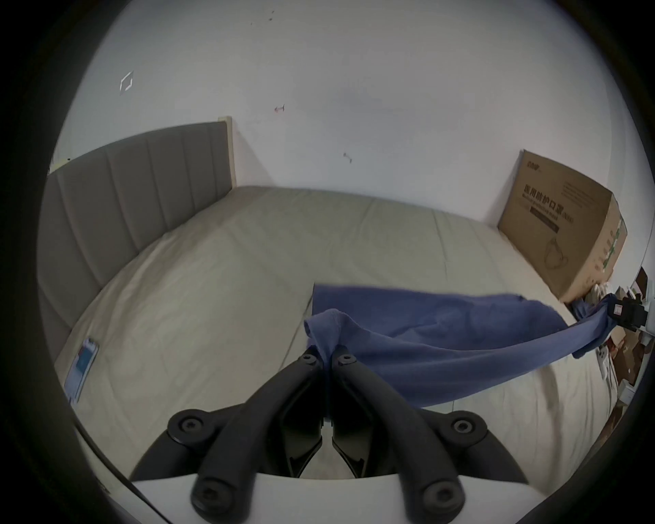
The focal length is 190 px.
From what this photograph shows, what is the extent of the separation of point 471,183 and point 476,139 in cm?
23.0

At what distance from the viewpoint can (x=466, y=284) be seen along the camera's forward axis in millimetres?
402

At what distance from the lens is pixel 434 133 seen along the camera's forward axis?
2.162 feet

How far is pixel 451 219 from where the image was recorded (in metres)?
0.764

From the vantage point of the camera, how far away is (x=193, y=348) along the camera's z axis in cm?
23.4

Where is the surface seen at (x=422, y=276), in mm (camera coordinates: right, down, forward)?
(220, 32, 416)

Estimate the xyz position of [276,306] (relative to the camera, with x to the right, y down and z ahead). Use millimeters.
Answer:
(-90, 76, 322)

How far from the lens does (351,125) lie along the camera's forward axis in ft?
2.317

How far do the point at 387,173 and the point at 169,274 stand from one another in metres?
0.914

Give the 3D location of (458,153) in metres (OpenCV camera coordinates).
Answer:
(0.618, -0.520, 0.682)

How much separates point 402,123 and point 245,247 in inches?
31.79

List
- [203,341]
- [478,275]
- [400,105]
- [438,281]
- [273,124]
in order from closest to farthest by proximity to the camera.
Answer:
[203,341], [438,281], [478,275], [400,105], [273,124]

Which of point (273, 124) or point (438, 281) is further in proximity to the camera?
point (273, 124)

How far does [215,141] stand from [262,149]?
24.0 centimetres

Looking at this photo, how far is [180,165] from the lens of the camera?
0.505 meters

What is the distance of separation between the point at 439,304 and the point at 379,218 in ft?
1.317

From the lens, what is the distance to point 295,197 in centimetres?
76.8

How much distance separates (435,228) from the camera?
653mm

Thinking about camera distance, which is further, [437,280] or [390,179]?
[390,179]

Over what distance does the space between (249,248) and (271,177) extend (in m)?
0.602

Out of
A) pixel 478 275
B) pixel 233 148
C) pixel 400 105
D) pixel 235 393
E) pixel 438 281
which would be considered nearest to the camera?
pixel 235 393

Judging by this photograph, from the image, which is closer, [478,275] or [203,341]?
[203,341]

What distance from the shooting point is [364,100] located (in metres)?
0.627
